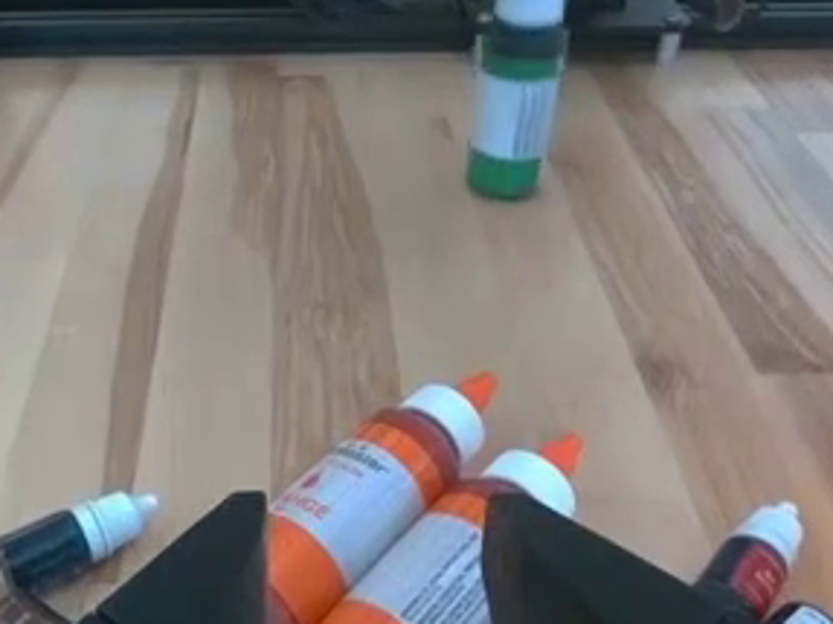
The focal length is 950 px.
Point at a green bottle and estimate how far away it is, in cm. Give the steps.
Location: (526, 39)
Edges: (479, 54), (562, 64)
Span in pixels = sqrt((562 - 479)**2 + (64 - 54)**2) = 84 px
Physical span ~ 3.5 cm
Distance from the camera = focal length * physical span / span in pixels = 950 * 3.5 / 84 = 39.6 cm
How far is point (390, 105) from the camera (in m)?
0.51
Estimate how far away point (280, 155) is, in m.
0.47
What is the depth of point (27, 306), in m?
0.38
